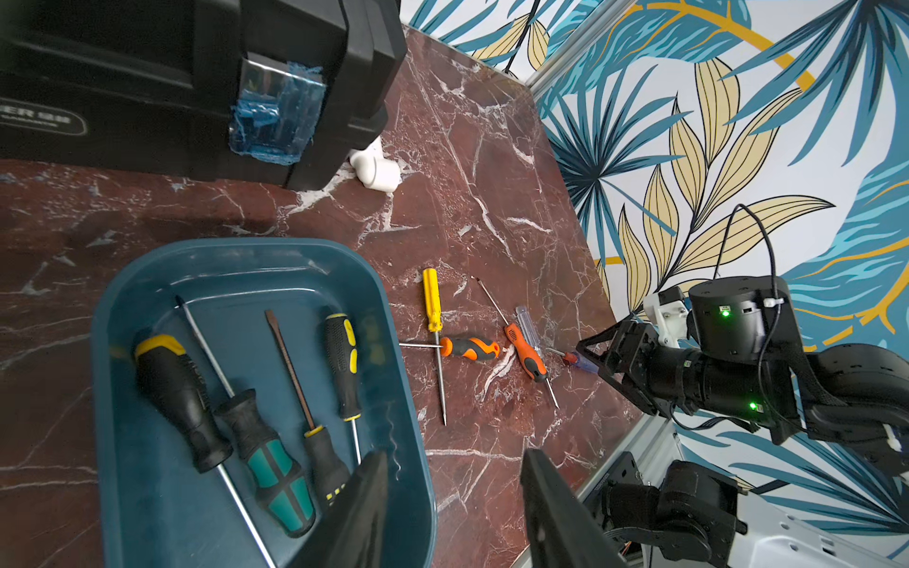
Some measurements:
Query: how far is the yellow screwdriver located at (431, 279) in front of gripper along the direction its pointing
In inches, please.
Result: About 10.4 inches along the axis.
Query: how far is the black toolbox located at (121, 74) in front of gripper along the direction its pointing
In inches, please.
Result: About 4.9 inches along the axis.
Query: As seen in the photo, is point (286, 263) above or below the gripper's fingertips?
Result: In the photo, point (286, 263) is above the gripper's fingertips.
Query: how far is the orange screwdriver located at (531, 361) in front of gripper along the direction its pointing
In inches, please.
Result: About 10.7 inches along the axis.
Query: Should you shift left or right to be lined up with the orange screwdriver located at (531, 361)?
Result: Going by the photo, right.
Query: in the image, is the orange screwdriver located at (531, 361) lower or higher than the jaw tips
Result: The orange screwdriver located at (531, 361) is higher in the image.
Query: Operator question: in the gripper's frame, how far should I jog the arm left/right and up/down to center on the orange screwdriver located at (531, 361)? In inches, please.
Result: Move 4.1 inches to the right and 7.5 inches down.
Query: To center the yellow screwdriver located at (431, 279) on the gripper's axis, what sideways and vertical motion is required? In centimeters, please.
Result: To line the gripper up with the yellow screwdriver located at (431, 279) in its own frame, it should move 2.6 centimeters to the left and 7.3 centimeters down.
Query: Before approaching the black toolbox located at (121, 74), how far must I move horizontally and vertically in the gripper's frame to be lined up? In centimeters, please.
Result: Aligning the claw with the black toolbox located at (121, 74) in gripper coordinates takes 16.6 centimeters to the left and 10.4 centimeters up.
